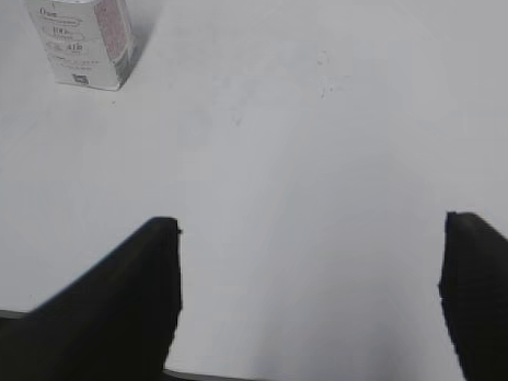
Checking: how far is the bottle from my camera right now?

approx. 38.8 cm

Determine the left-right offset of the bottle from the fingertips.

16.6 cm to the left

